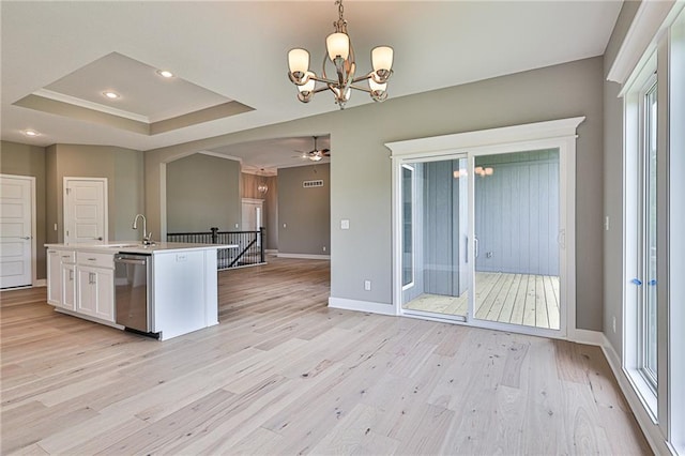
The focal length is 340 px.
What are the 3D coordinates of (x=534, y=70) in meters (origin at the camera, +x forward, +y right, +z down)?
(3.58, 2.01, -1.65)

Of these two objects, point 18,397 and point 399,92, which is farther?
point 399,92

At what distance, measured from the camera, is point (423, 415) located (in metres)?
2.14

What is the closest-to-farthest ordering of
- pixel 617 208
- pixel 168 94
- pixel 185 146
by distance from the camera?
pixel 617 208 → pixel 168 94 → pixel 185 146

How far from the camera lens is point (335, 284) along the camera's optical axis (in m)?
4.96

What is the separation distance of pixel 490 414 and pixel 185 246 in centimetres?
342

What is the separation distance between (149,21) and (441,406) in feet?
11.7

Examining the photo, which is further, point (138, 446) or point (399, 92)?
point (399, 92)

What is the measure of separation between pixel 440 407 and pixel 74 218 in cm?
765

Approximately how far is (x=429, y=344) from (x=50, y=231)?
7658 millimetres

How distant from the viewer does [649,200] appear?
2.37 m

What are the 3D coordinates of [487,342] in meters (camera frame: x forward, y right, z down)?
(3.46, 1.47, 1.15)

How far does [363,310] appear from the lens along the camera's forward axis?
15.4 ft

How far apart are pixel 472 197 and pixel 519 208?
528mm

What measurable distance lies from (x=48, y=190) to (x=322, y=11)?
7.24 meters

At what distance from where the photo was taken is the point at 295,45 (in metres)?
3.12

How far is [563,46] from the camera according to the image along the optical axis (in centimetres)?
311

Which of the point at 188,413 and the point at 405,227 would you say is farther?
the point at 405,227

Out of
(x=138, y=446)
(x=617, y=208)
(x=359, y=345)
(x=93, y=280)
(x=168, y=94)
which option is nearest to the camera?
(x=138, y=446)

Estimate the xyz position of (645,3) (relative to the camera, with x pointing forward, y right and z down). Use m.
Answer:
(1.85, 1.64, -1.21)

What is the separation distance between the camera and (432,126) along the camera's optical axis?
4.19 m

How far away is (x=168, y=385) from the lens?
255 cm

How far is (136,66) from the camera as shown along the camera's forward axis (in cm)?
402
